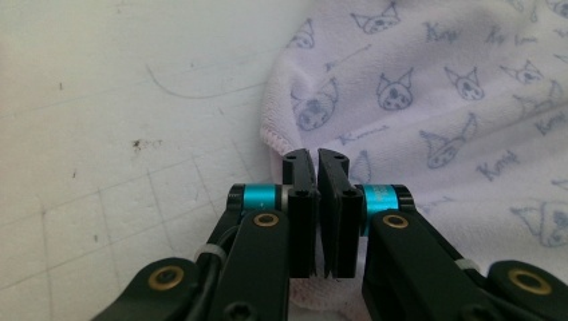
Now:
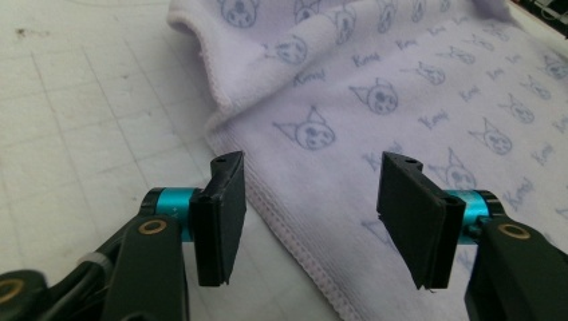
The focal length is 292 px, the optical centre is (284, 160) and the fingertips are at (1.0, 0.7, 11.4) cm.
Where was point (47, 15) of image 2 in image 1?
[158, 118]
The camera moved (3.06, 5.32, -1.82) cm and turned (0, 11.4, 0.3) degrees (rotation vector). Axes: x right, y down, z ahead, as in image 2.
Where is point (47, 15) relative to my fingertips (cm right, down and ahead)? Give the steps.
Same point in image 1: (158, 118)
Lens distortion: small
Without the rotation = (158, 118) rotated by (0, -11.4, -0.3) degrees = (81, 114)
Shift in y = 114 − 15 = 99 px
Pixels from centre = 114 − 160 = -46 px
Depth = (focal length × move down − pixels from centre × move ahead) ÷ shift = (292 × 5.32 − (-46) × (-1.82)) ÷ 99 = (1553.44 − 83.72) ÷ 99 = 1469.72 ÷ 99 = 14.8 cm
Right of the camera ≈ -12.1 cm
Down from the camera ≈ -7.5 cm
From the fingertips = (right, down, depth) − fingertips = (-12.1, -7.5, 14.8) − (1.0, 0.7, 11.4) = (-13.1, -8.2, 3.4) cm
Is that point where the fingertips would close? no
